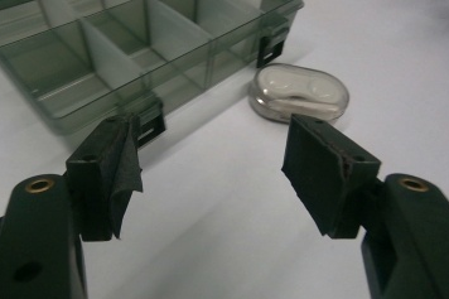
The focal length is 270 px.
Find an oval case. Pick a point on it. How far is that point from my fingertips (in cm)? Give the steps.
Where the fingertips would meet: at (210, 139), depth ~ 10.8 cm
Oval case: at (299, 93), depth ~ 17.6 cm
Forward = object depth - fingertip depth = 17.6 - 10.8 = 6.8 cm
Right of the fingertips ~ 6.0 cm
Down from the fingertips ~ -3.3 cm
Distance = sqrt(forward**2 + right**2 + down**2) = sqrt(6.8**2 + 6.0**2 + (-3.3)**2) = 9.7 cm
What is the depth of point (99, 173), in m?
0.073
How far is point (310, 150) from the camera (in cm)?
9.1
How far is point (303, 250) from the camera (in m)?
0.137
